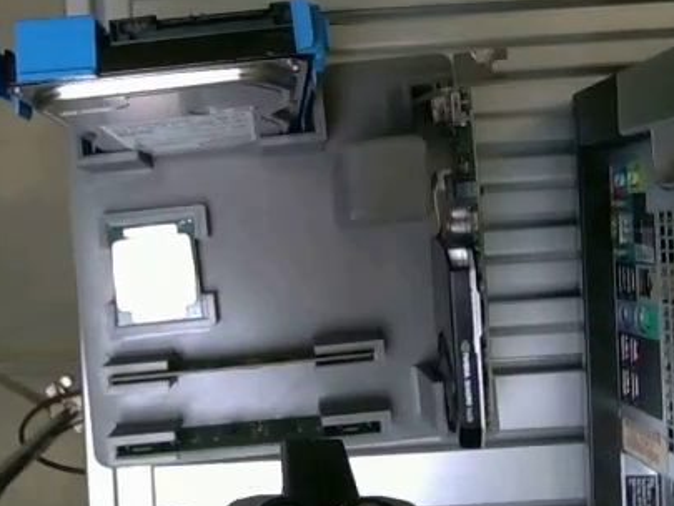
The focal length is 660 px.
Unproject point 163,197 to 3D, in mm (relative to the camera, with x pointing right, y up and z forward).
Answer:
(-94, 30, 349)

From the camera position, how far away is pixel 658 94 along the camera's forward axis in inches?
11.38

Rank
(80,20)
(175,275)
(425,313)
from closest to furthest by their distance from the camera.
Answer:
(80,20), (175,275), (425,313)

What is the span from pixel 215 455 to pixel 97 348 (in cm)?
8.5

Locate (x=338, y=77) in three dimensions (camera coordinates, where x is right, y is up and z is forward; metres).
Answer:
(0.001, 0.096, 0.357)

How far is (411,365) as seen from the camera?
1.193 ft

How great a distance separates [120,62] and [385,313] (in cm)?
20.9

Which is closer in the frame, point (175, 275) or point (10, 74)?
point (10, 74)

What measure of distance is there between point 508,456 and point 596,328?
0.279 feet

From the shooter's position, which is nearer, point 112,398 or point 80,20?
point 80,20

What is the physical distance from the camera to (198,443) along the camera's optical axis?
0.34 meters

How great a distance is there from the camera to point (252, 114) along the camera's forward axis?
0.867 feet

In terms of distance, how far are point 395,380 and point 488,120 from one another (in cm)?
15.3

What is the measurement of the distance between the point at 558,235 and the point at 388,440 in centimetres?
14.6

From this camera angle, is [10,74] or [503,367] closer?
[10,74]

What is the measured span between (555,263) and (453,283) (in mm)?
114

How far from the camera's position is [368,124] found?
0.36 m

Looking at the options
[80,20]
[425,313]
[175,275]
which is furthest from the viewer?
[425,313]

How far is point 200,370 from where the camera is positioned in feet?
1.12

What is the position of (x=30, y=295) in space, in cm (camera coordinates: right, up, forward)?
(-58.3, -8.2, 119.6)

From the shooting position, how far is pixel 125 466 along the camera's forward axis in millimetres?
338

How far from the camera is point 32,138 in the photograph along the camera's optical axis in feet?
3.93

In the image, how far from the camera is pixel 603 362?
36.5 centimetres
